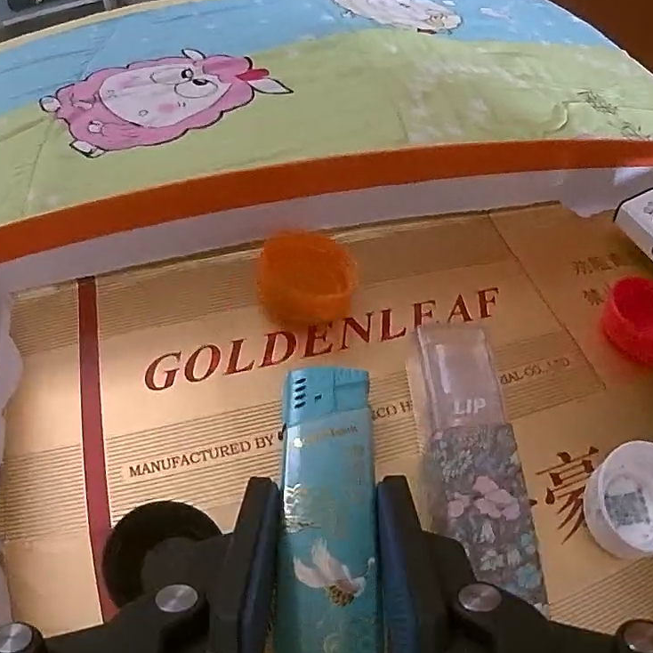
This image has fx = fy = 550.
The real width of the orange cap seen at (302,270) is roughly 1.2 inches.
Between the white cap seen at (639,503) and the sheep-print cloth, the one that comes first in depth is the white cap.
